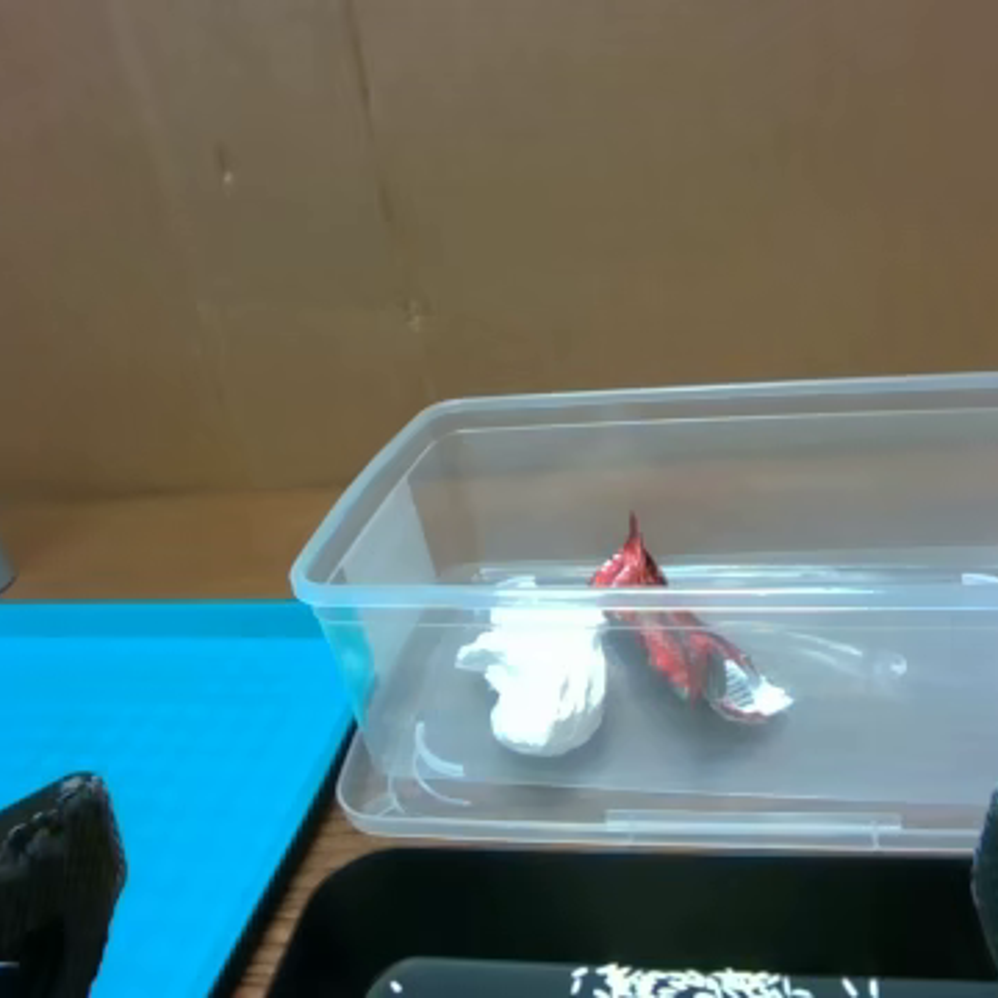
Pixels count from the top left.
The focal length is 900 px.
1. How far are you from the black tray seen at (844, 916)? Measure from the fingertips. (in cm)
21.1
